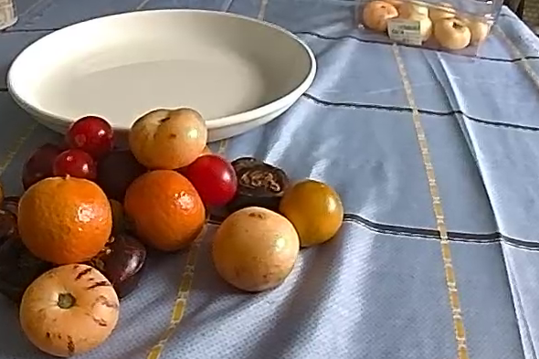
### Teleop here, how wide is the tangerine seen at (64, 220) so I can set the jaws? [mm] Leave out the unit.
47

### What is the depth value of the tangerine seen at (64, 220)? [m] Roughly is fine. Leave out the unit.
0.26

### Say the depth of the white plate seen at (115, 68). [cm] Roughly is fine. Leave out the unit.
51

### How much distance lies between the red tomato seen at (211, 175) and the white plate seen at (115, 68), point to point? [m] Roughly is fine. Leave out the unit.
0.24

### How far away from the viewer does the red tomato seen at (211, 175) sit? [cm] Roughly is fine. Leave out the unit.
32

